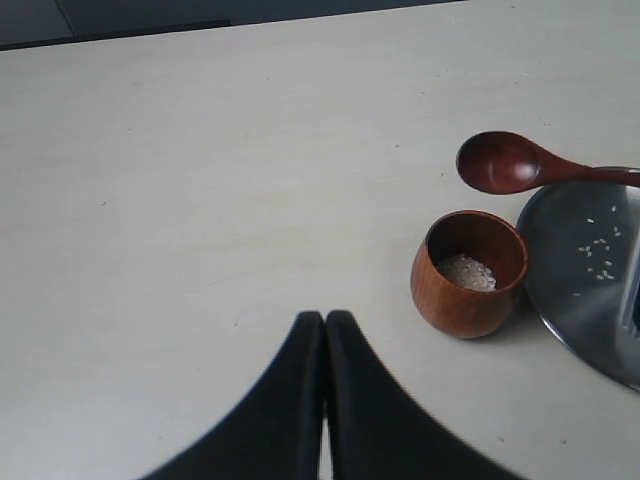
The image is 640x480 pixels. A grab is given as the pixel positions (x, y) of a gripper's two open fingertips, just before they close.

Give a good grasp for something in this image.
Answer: [[408, 248], [532, 300]]

